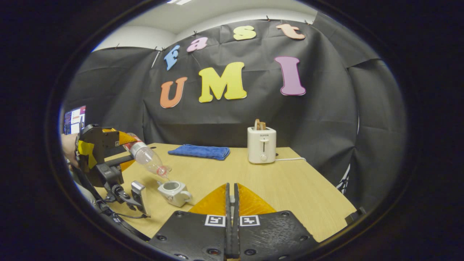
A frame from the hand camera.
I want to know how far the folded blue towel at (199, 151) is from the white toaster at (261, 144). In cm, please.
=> 37.0 centimetres
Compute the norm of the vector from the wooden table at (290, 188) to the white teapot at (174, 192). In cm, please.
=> 32.6 centimetres
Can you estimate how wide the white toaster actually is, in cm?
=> 13.2 centimetres
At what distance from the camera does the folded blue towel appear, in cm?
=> 68.5 centimetres
